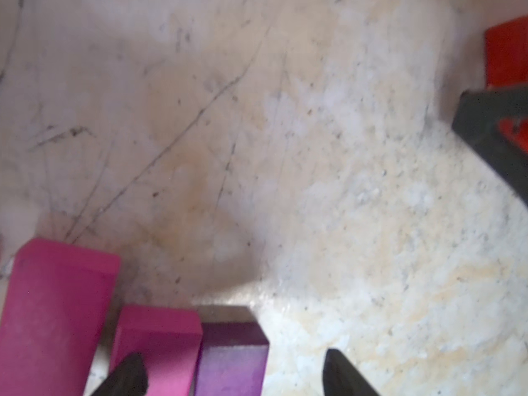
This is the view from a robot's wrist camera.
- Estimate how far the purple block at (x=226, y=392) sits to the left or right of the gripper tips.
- left by 2 mm
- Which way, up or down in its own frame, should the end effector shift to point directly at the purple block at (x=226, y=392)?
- down
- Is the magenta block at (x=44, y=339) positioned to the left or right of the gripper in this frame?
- left
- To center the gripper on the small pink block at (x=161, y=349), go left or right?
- left
